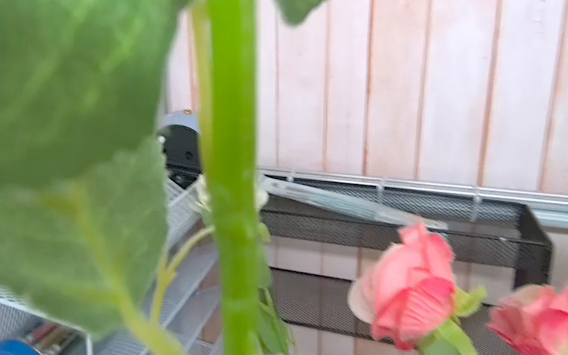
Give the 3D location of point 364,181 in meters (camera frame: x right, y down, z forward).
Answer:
(0.097, 0.003, 0.605)

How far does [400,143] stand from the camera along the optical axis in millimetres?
619

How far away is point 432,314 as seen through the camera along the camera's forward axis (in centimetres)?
30.0

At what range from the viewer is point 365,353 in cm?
71.8

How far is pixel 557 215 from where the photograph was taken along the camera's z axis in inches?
22.55

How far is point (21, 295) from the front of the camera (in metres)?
0.075

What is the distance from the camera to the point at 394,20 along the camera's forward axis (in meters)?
0.573

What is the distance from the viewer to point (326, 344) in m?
0.730

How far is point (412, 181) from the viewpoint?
60.7 centimetres

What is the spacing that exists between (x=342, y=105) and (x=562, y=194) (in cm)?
27.2

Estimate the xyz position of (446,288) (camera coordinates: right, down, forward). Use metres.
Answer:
(0.096, 0.062, 0.302)

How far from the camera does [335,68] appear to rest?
60.6 centimetres

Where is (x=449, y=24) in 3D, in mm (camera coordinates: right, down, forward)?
(190, -170, 562)
